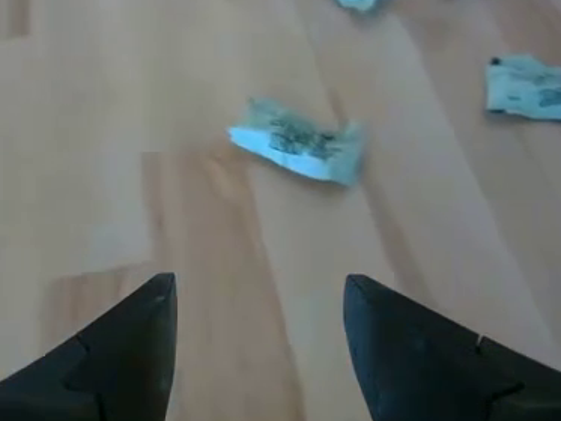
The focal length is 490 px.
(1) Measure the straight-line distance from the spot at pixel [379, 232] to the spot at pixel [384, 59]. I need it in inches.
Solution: Looks like 3.4 in.
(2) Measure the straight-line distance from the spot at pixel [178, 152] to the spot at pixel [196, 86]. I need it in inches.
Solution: Looks like 1.4 in.
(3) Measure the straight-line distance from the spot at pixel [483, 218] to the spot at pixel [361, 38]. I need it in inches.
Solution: Looks like 3.9 in.
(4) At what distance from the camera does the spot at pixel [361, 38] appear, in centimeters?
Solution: Looks like 23.5 cm.
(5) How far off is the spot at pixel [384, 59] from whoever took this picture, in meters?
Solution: It's about 0.230 m away.
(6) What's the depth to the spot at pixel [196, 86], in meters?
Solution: Roughly 0.216 m.
